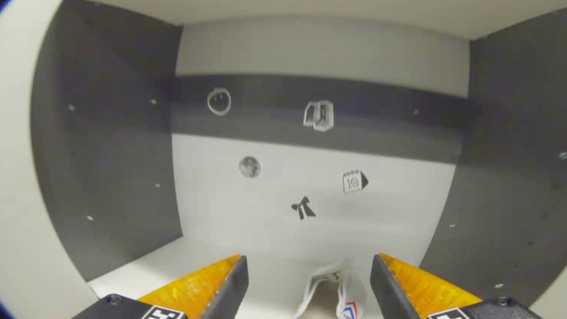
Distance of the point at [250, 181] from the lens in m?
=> 0.40 m
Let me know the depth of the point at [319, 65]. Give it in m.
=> 0.34 m
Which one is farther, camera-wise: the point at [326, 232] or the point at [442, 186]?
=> the point at [326, 232]
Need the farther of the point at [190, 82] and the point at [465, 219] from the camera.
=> the point at [190, 82]
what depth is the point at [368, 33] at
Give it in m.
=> 0.31 m
